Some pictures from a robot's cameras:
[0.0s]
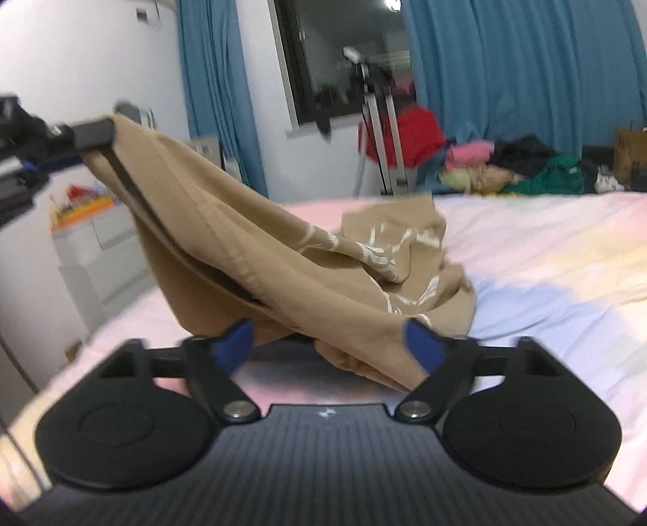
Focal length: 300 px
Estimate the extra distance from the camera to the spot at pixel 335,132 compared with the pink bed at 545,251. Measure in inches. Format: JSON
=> {"answer_in": 51.6}
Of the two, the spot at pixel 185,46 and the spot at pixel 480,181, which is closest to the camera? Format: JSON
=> {"answer": "spot at pixel 480,181"}
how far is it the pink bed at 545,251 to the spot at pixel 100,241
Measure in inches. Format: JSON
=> {"answer_in": 52.0}
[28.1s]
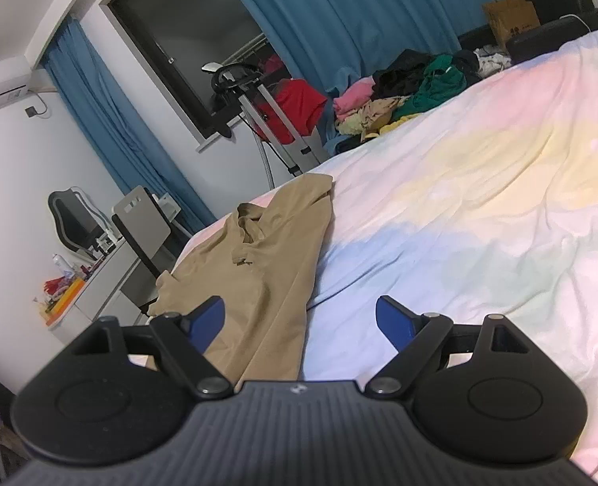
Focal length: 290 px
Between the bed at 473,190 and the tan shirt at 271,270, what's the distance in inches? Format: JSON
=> {"answer_in": 12.4}
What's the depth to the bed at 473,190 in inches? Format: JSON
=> {"answer_in": 13.4}
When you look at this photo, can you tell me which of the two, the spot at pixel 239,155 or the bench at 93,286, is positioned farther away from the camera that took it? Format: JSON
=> {"answer": "spot at pixel 239,155"}
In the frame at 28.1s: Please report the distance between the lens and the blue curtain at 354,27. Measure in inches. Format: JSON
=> {"answer_in": 49.1}
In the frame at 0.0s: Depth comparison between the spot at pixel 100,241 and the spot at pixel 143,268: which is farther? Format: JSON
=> {"answer": "spot at pixel 143,268"}
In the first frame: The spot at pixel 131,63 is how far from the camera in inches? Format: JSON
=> {"answer_in": 50.2}
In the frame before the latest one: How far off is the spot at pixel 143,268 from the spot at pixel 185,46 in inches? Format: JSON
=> {"answer_in": 64.0}
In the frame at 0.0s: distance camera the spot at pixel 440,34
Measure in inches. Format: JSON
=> {"answer_in": 45.6}
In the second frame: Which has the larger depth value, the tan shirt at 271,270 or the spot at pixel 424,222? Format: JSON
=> {"answer": "tan shirt at 271,270"}
